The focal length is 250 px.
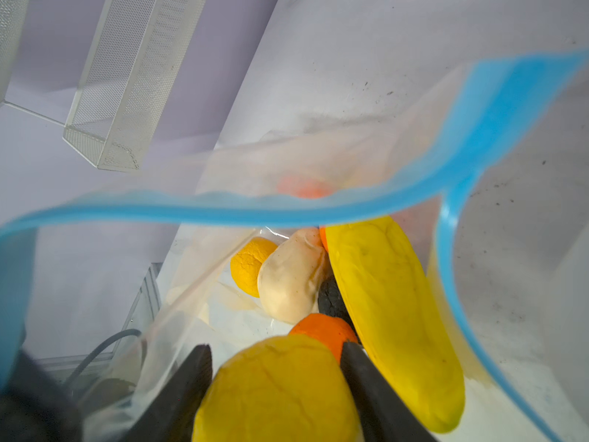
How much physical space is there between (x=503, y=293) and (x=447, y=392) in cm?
8.6

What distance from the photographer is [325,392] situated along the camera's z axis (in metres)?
0.075

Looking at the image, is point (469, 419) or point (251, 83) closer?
point (469, 419)

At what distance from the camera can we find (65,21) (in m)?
0.326

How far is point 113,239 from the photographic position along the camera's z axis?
51.2 cm

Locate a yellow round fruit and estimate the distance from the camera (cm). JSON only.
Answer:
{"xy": [277, 397], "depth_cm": 7.1}

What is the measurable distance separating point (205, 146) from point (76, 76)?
0.235 m

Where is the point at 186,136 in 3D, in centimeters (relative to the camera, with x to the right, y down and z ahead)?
(-22.9, -16.7, 50.1)

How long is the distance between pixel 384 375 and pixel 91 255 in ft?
1.989

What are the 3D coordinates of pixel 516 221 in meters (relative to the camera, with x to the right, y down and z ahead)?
(0.145, 0.000, 0.177)

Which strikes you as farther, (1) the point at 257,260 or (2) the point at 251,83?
(2) the point at 251,83

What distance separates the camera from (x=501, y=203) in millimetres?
183

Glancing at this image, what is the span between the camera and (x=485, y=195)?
19.0cm

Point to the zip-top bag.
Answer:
[307,161]

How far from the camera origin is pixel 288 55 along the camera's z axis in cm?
39.3

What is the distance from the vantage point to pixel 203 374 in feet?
0.270

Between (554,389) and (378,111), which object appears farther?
(378,111)

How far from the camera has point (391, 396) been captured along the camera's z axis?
7.0cm

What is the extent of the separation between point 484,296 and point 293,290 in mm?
133
